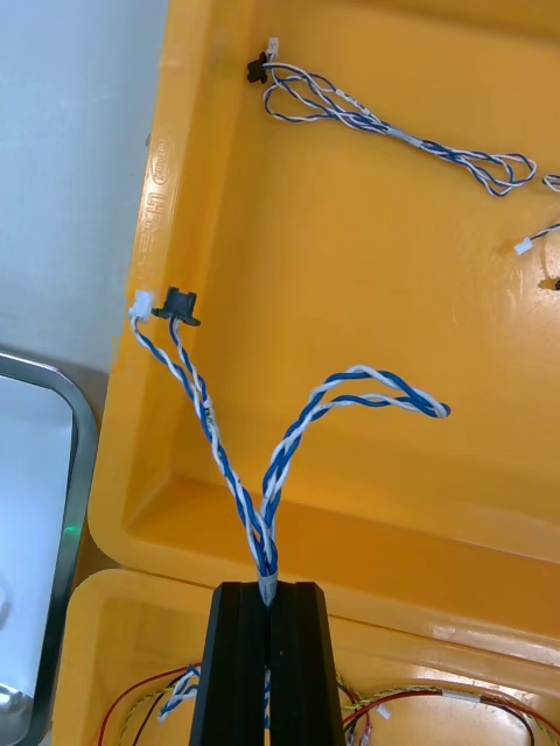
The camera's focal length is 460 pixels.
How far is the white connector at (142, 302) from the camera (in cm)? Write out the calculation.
True size ≈ 1.3 cm
Opposite edges: (137, 320), (147, 291)
Size in the image = √((147 - 137)² + (320 - 291)²) = 31 px
Depth = focal length × true size / size in the image = 460 × 1.3 / 31 = 19.3 cm
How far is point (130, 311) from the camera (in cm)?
19.1
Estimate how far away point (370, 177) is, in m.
0.239
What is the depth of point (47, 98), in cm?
24.4
